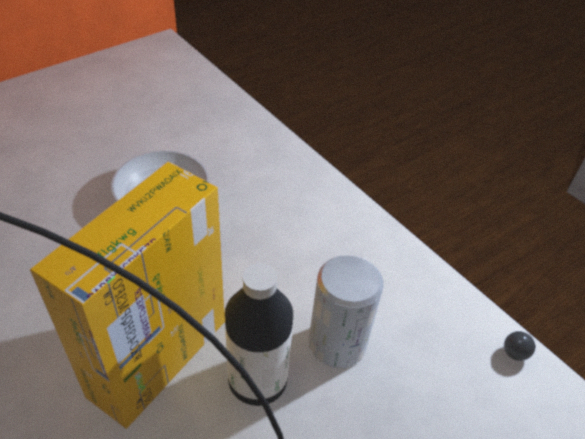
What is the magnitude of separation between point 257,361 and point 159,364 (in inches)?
4.29

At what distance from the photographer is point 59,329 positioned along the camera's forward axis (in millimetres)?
508

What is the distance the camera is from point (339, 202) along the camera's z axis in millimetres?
839

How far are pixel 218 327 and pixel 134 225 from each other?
22.3cm

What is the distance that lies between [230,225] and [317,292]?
0.791 feet

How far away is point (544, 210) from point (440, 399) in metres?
1.673

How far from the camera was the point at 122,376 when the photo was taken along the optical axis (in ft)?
1.746

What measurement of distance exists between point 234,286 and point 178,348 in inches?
5.33

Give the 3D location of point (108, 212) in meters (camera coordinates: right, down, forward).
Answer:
(-0.158, -0.006, 0.502)

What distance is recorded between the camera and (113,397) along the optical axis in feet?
1.773

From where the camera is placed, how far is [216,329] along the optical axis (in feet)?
2.208

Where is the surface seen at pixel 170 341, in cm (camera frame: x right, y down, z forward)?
(-12.3, 12.3, 58.5)

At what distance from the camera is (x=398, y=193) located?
7.044 feet

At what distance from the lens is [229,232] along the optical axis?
78.7cm

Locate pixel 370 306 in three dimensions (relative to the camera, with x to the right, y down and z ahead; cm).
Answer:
(7.5, 8.5, 57.5)

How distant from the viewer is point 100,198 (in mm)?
819

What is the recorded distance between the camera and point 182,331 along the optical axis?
59.9 cm
